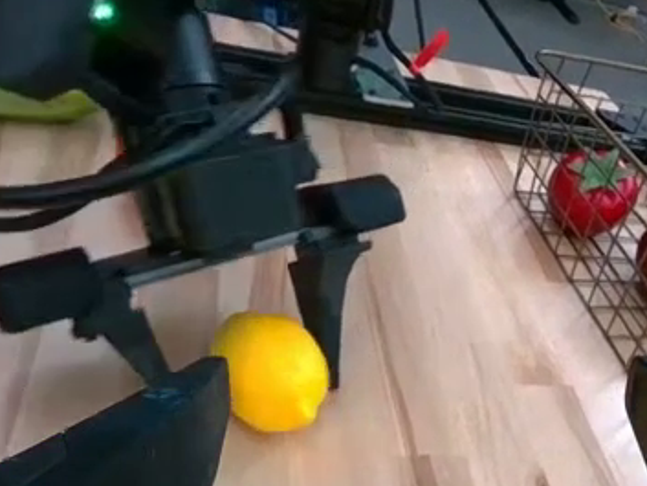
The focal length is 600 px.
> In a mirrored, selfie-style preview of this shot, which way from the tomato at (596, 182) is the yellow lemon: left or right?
right
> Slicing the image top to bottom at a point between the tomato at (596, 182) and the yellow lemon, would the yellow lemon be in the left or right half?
left
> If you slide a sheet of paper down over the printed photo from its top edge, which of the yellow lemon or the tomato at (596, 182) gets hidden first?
the tomato
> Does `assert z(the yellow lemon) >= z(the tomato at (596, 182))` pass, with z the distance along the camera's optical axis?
no
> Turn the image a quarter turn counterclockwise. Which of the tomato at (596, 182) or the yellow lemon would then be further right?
the yellow lemon
